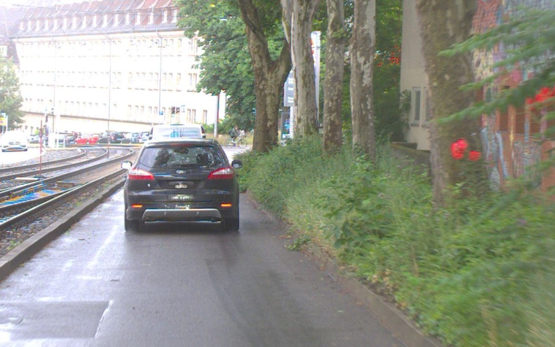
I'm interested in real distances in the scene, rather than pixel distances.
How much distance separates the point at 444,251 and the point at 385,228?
4008mm

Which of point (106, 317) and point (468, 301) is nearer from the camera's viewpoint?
point (468, 301)

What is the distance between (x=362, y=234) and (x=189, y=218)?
8.36m

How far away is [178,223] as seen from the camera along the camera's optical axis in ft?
88.6

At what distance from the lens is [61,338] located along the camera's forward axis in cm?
1164

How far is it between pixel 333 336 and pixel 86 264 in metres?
7.08

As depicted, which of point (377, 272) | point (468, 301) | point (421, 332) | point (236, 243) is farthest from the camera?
point (236, 243)

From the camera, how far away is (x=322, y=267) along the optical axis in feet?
59.4

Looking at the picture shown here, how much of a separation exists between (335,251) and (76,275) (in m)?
3.48

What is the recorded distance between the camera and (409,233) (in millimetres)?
15900

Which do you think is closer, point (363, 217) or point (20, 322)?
point (20, 322)

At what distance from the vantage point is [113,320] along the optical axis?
13000 millimetres

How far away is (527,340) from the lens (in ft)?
30.8

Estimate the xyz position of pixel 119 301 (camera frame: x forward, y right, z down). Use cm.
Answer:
(1430, -137, 110)

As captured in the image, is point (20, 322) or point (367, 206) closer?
point (20, 322)

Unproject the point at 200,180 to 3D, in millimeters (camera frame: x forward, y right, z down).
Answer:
(24811, -1151, 100)

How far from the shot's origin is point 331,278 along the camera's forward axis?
1684cm

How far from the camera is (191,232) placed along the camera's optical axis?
2489 cm

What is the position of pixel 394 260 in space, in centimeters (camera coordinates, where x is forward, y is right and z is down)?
(1511, 106, 78)

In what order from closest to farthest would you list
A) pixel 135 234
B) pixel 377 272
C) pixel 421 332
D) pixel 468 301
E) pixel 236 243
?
pixel 468 301
pixel 421 332
pixel 377 272
pixel 236 243
pixel 135 234

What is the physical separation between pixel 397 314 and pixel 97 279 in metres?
4.24

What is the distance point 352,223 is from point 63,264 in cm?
334

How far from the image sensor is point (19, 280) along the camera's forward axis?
16340 mm
